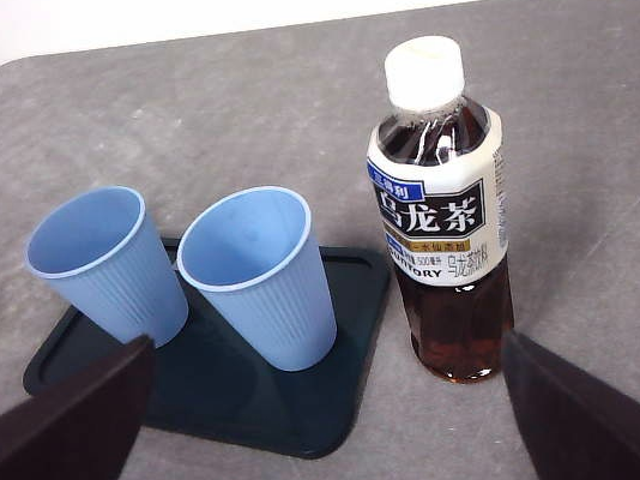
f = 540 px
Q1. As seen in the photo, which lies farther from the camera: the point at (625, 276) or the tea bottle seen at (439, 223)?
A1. point at (625, 276)

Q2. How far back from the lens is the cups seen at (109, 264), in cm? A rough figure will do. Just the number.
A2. 34

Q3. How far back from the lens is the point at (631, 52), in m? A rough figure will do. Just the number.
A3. 0.51

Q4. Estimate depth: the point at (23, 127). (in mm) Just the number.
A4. 743

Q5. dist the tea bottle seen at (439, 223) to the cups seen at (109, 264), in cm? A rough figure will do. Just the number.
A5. 21

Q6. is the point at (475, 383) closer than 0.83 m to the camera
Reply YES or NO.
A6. YES.

